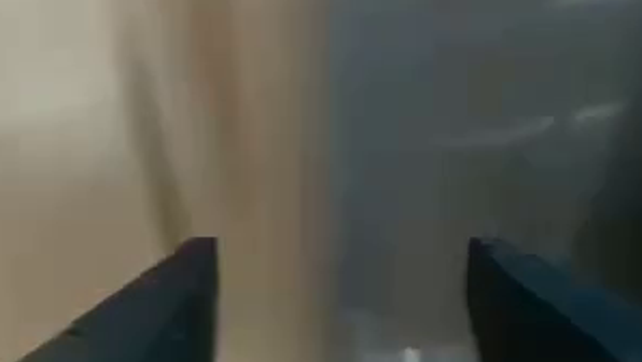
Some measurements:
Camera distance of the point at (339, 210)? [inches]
Close to 5.1 inches.
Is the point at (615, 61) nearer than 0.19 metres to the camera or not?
yes
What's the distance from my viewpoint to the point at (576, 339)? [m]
I'd say 0.078 metres.
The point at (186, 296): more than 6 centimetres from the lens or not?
yes
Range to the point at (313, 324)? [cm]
The point at (313, 324) sits about 13.0 centimetres away.
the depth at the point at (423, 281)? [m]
The depth is 0.133 metres.
